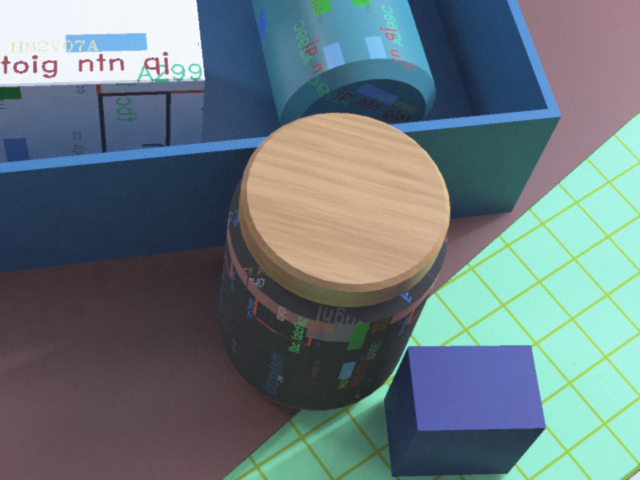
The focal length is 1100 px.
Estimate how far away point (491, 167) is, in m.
0.477
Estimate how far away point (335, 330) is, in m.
0.383
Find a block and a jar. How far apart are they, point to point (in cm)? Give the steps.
Block: pixel (462, 410), depth ~ 40.8 cm
Jar: pixel (330, 259), depth ~ 36.9 cm
Difference across the image ~ 7.5 cm
Depth difference = 40.8 - 36.9 = 3.9 cm
Distance = sqrt(difference across the image**2 + depth difference**2) = sqrt(7.5**2 + 3.9**2) = 8.5 cm
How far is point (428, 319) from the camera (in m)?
0.486
